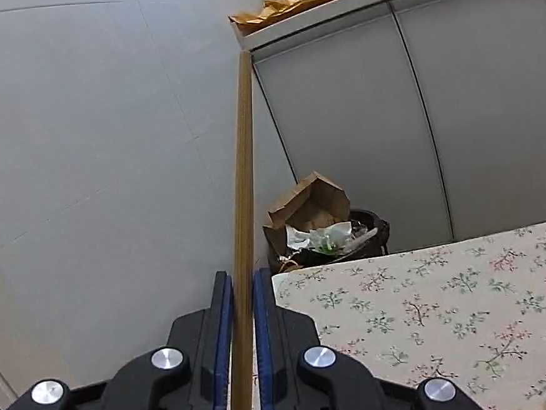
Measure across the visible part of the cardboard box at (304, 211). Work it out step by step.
True span ≈ 20.9 cm
Opposite edges: (264, 233), (343, 190)
Apparent span = √((343 − 264)² + (233 − 190)²) = 90 px
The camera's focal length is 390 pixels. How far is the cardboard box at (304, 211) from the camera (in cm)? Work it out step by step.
Depth = focal length × true span / apparent span = 390 × 20.9 / 90 = 90.6 cm
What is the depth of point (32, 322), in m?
0.284
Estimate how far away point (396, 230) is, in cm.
100.2
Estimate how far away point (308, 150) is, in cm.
103.7
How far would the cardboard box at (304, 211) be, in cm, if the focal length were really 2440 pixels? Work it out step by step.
Depth = focal length × true span / apparent span = 2440 × 20.9 / 90 = 566.6 cm
